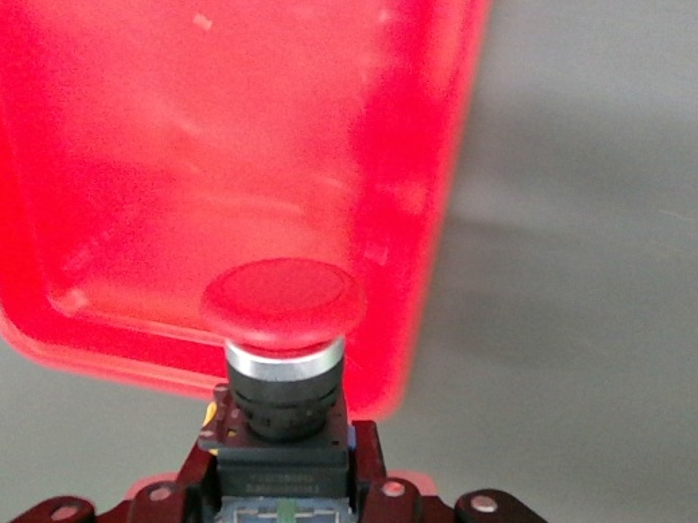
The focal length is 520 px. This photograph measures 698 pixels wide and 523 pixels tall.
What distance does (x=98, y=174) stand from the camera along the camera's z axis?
11.26 inches

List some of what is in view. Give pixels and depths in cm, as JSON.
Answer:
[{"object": "red-capped button", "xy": [281, 305], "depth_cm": 12.7}, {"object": "red tray", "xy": [225, 110], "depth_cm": 26.0}]

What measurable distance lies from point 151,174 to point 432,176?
0.498ft

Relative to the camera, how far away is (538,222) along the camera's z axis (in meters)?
0.27

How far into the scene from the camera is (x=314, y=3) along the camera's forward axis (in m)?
0.23

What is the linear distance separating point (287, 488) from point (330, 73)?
0.18 meters

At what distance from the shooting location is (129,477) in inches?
16.97

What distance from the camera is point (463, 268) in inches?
11.37

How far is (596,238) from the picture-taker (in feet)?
0.89

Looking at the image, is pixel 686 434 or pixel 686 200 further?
pixel 686 434

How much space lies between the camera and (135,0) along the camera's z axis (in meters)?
0.24

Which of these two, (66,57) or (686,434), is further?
(686,434)

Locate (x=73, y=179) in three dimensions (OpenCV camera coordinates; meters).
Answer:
(-0.157, -0.047, 0.290)

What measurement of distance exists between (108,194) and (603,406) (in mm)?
322

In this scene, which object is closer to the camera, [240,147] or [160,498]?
[160,498]

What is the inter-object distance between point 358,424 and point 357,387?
171mm

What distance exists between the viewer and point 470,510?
108mm

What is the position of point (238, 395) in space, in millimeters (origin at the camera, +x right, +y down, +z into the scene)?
(-28, 35, 132)
